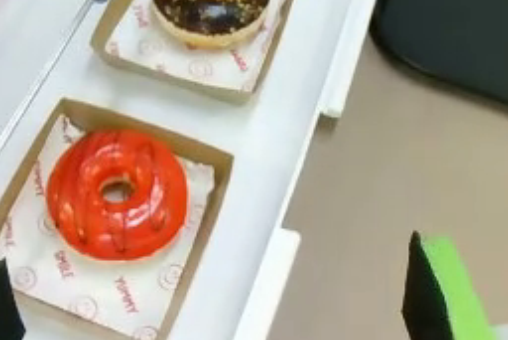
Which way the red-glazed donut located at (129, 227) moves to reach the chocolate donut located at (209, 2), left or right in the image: right.
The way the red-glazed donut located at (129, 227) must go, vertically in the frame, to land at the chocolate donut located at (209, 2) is up.
